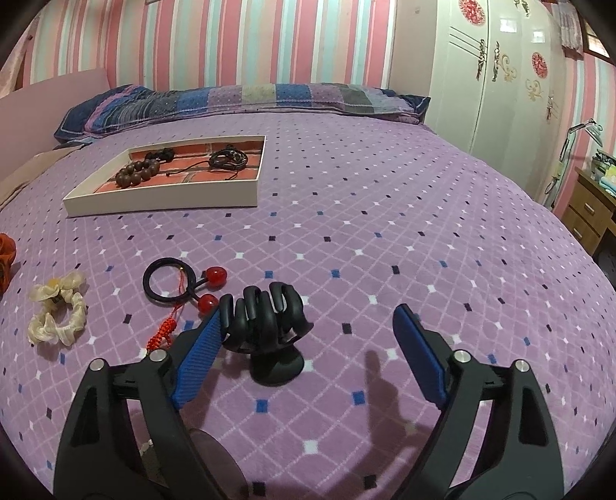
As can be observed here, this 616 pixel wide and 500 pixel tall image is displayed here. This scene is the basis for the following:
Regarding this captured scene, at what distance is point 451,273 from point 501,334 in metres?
0.077

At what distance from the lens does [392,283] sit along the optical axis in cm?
18.0

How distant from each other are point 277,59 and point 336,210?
5.311 feet

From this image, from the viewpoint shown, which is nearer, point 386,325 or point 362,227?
point 386,325

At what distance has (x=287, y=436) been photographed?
91 millimetres

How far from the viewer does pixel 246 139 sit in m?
0.438

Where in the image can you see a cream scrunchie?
(58, 315)

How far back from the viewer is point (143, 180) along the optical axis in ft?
1.066

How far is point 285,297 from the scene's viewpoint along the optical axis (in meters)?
0.111

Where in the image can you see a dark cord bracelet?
[227,160]

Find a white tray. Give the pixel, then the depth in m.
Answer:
[162,200], 0.250 m

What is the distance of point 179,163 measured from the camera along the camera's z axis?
1.275ft

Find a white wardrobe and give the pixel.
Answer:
[497, 77]

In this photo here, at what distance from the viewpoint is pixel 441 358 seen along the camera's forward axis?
65 millimetres

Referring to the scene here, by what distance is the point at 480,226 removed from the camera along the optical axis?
0.890 feet

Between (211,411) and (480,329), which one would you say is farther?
(480,329)

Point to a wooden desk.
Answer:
(589, 208)

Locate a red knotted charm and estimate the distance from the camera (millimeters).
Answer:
[164, 331], 110 millimeters

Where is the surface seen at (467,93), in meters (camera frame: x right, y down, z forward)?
(0.941, -0.889, 0.939)

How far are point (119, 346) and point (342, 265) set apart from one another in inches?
7.28

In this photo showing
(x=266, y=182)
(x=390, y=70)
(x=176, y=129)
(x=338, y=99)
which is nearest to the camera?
(x=266, y=182)

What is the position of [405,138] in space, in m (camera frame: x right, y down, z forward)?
(0.327, -0.355, 0.691)

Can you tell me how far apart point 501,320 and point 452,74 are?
1.410 metres
